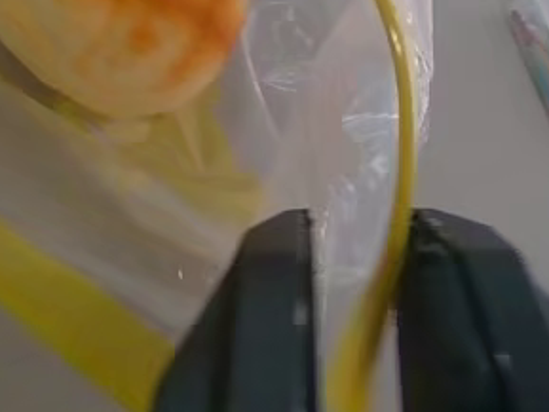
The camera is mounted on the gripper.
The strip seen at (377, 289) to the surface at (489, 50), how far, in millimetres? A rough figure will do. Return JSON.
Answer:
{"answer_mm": 332}
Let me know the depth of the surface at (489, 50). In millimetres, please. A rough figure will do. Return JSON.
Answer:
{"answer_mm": 397}
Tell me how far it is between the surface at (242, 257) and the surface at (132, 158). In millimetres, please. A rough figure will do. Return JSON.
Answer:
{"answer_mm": 75}
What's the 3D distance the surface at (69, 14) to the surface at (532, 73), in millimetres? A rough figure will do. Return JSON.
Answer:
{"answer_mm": 365}
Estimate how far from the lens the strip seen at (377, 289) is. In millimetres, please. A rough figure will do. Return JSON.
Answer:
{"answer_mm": 96}
